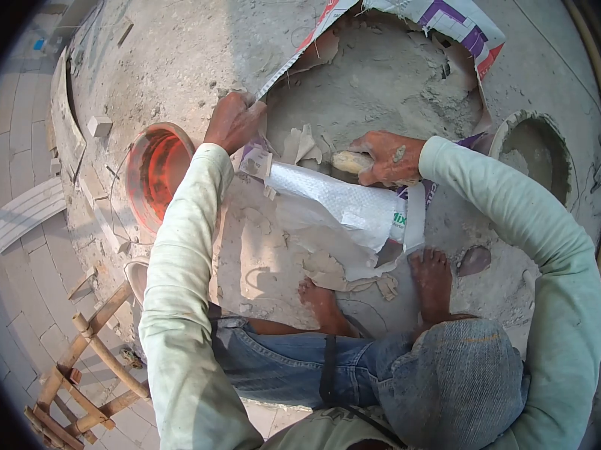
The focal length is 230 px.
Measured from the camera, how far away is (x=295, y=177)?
0.999ft

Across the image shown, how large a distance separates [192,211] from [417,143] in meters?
0.273

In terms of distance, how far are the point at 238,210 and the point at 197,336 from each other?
1.170 feet

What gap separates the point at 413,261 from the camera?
0.466 m

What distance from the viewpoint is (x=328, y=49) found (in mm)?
324

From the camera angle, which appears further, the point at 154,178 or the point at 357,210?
the point at 154,178

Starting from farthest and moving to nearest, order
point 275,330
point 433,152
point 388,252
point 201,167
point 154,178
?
point 154,178
point 388,252
point 275,330
point 201,167
point 433,152

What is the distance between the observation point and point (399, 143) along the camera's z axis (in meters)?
0.252

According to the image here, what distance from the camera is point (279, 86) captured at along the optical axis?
37.8 cm

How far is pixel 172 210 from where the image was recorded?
0.784 ft

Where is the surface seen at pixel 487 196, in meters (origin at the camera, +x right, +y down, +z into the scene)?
(0.197, -0.031, 0.183)

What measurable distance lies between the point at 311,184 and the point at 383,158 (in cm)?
10.0

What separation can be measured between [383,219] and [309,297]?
331 millimetres

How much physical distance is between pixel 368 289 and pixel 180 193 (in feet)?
1.543

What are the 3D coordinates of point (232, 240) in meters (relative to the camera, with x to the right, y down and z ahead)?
(-0.174, 0.041, 0.573)

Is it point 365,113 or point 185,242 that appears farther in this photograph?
point 365,113

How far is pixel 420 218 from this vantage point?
1.111 feet

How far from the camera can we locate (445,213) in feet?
1.410

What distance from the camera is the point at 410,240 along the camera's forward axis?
1.126 feet

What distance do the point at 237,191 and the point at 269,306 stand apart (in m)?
0.334

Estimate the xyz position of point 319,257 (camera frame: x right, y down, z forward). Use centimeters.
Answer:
(4.4, 7.3, 51.9)

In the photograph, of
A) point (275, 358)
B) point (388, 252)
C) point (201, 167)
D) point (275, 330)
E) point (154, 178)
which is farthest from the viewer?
point (154, 178)

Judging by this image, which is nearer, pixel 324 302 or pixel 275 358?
pixel 275 358
